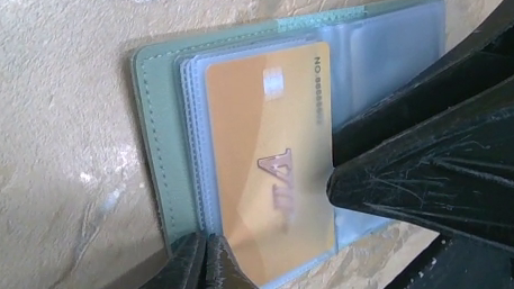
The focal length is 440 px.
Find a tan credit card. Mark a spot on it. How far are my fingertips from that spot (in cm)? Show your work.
Where the fingertips would meet: at (205, 243), depth ≈ 14.8 cm
Tan credit card: at (269, 99), depth ≈ 14.9 cm
Forward = object depth − fingertip depth = 14.9 − 14.8 = 0.1 cm
Right of the fingertips ≈ 2.1 cm
Down from the fingertips ≈ -4.9 cm
Total distance = √(forward² + right² + down²) = √(0.1² + 2.1² + (-4.9)²) = 5.3 cm
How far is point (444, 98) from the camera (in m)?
0.161
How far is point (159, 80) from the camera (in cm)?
12.9
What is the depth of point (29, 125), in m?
0.114
